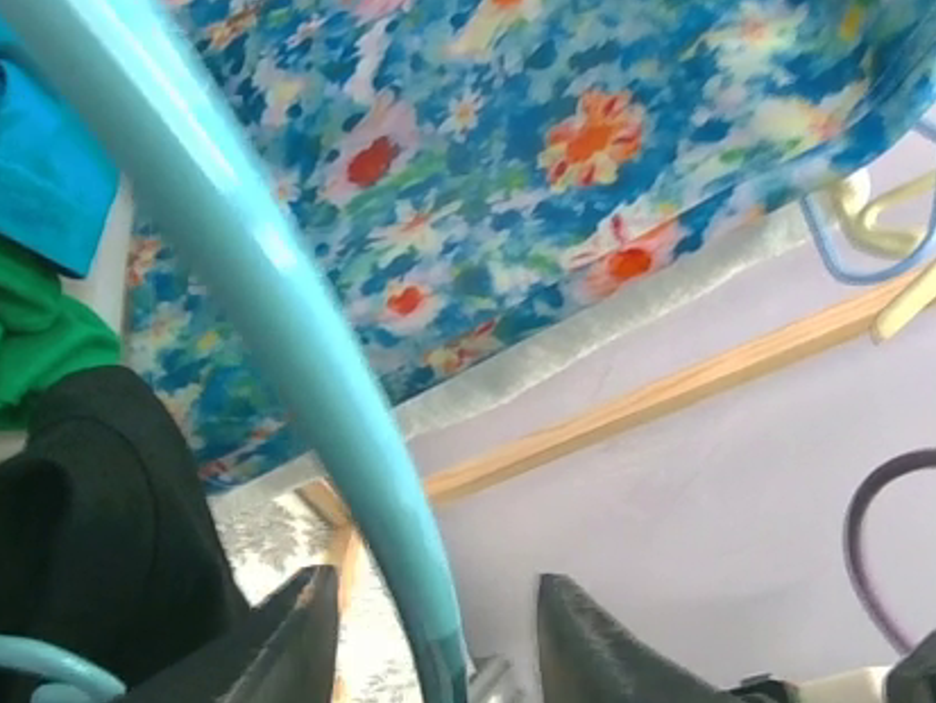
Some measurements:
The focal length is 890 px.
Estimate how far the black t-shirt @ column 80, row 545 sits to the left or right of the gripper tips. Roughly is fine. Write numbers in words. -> Left by eight centimetres
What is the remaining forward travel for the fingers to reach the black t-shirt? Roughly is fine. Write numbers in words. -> Four centimetres
